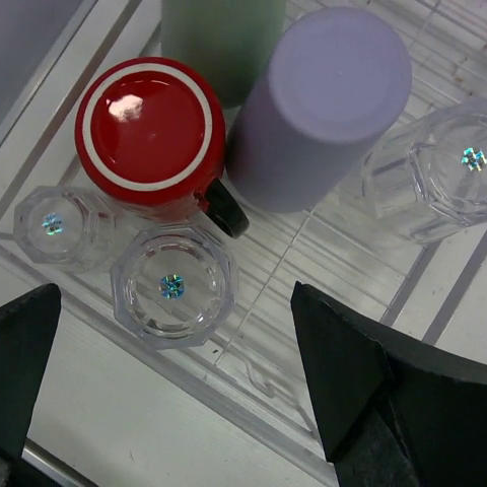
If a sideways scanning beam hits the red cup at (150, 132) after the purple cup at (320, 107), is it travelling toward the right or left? Left.
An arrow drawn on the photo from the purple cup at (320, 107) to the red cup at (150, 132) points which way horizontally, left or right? Left.
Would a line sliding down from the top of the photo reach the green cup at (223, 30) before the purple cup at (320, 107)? Yes.
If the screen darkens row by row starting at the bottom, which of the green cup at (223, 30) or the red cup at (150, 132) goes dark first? The red cup.
